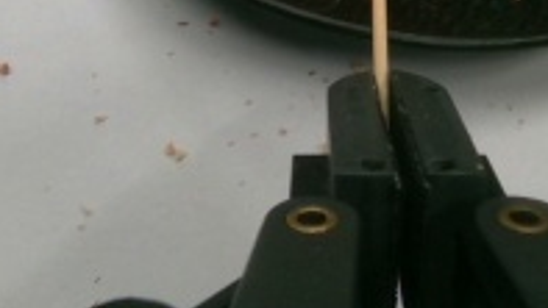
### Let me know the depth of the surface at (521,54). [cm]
I'd estimate 17.9 cm.

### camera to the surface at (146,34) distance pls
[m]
Looks like 0.176 m.

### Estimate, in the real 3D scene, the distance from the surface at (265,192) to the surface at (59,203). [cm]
Roughly 4.8 cm in a straight line.

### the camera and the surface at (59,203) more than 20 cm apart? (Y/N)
N.

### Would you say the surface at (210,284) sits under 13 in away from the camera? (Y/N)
Y.

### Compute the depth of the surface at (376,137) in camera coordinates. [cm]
Maybe 8.6 cm.

